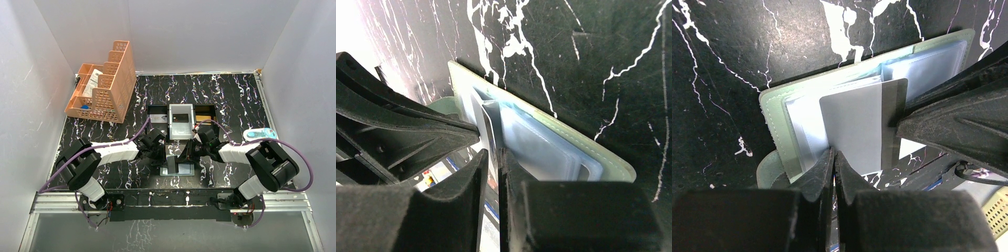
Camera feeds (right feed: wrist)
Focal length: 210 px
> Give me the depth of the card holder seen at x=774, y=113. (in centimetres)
11.1 cm
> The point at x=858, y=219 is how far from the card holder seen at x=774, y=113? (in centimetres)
9.0 cm
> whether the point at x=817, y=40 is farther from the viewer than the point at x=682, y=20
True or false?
True
